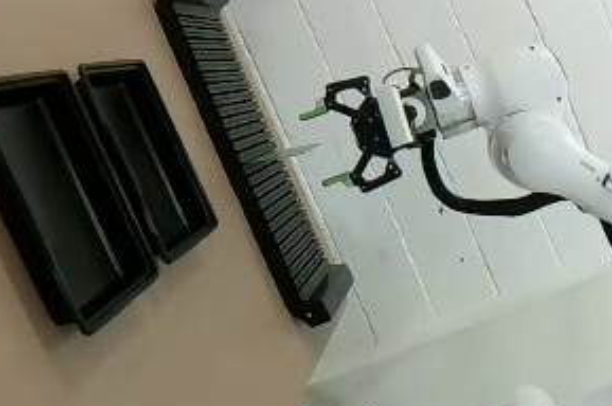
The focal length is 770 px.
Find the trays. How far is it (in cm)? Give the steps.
Location: (70, 201)
Endpoints: (4, 78), (115, 316)
Span in pixels = √((115 − 4)² + (316 − 78)²) = 263 px
True span ≈ 19.1 cm
Distance from the camera = focal length × true span ÷ span in pixels = 770 × 19.1 ÷ 263 = 55.9 cm
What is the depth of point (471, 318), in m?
2.139
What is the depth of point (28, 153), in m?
0.554
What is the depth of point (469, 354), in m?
2.140
